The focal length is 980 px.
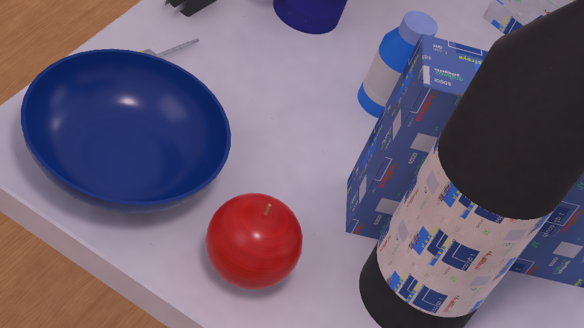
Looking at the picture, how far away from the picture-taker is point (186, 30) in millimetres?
870

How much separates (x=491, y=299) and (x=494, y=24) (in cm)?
34.9

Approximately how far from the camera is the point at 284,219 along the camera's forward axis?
2.224 feet

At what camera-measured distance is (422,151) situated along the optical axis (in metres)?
0.695

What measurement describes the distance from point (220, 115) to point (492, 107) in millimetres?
255

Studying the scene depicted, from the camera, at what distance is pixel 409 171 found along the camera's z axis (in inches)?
28.02

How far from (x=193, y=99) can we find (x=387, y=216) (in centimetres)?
17.8

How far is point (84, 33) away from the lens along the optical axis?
1726 mm

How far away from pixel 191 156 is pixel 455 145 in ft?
0.781

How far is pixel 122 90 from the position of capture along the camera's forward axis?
779mm

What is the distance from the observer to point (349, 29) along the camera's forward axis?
936 millimetres

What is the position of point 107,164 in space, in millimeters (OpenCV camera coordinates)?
(-140, 0, 740)

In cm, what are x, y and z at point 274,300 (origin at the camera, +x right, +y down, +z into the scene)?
(-1.3, 9.9, 70.7)

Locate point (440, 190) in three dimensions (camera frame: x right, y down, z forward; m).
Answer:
(0.094, 0.017, 0.623)

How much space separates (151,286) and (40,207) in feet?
0.328

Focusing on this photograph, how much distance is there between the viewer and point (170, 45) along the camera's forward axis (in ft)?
2.795

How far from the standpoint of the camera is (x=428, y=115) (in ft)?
2.196

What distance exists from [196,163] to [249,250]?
0.383ft
